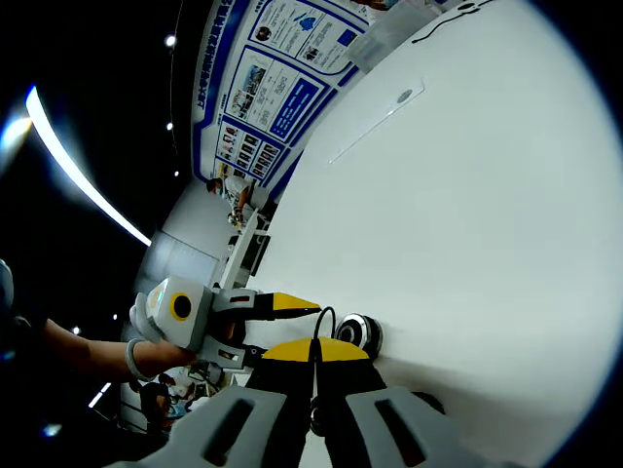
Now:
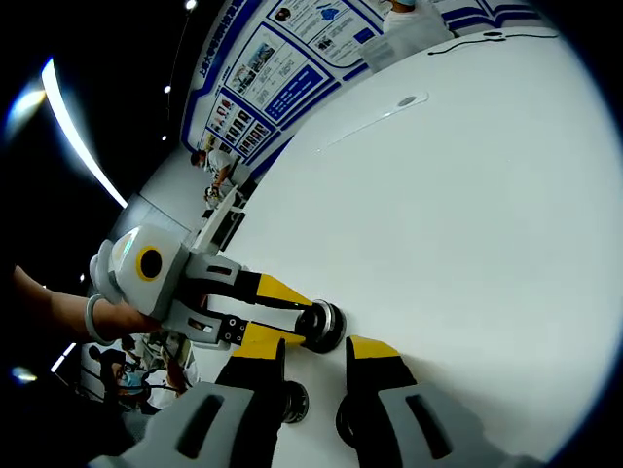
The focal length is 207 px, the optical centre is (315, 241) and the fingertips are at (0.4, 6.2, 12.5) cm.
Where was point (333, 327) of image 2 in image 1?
[369, 339]
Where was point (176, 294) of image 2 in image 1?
[207, 329]
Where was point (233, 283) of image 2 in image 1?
[253, 306]
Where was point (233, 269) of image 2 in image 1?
[250, 295]
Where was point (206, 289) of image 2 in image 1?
[232, 318]
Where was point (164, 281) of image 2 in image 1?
[195, 318]
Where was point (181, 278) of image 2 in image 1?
[210, 313]
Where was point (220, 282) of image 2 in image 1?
[243, 308]
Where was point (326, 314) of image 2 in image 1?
[362, 327]
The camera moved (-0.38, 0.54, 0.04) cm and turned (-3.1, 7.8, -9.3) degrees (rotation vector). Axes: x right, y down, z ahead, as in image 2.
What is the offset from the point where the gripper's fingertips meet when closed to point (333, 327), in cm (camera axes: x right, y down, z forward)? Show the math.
In image 1: (369, 339)
Lens distortion: small
With the camera's turn undone = (369, 339) rotated by (3.1, -7.8, 9.3) degrees = (324, 329)
Parallax in x = 324 − 333 = -9 px, too small to triangulate
Depth ≈ 14.3 cm
Right of the camera ≈ 1.3 cm
Down from the camera ≈ 6.4 cm
From the fingertips = (right, down, depth) − fingertips = (1.3, 6.4, 14.3) − (0.4, 6.2, 12.5) = (0.9, 0.2, 1.8) cm
Between the fingers? no
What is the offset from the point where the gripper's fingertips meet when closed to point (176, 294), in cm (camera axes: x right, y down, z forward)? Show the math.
In image 1: (207, 329)
Lens distortion: too large to triangulate
Depth ≈ 15.6 cm
Right of the camera ≈ -12.9 cm
Down from the camera ≈ 5.0 cm
From the fingertips = (right, down, depth) − fingertips = (-12.9, 5.0, 15.6) − (0.4, 6.2, 12.5) = (-13.3, -1.2, 3.1) cm
Between the fingers? no
